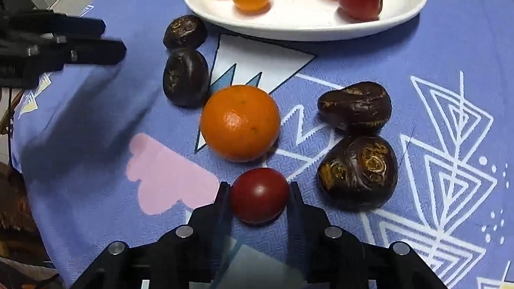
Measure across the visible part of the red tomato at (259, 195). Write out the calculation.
True size ≈ 3.1 cm
Edge pixels: (259, 167), (259, 226)
Apparent size = 226 − 167 = 59 px
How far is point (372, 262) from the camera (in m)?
0.067
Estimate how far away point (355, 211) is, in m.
0.116
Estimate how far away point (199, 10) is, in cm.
16.3
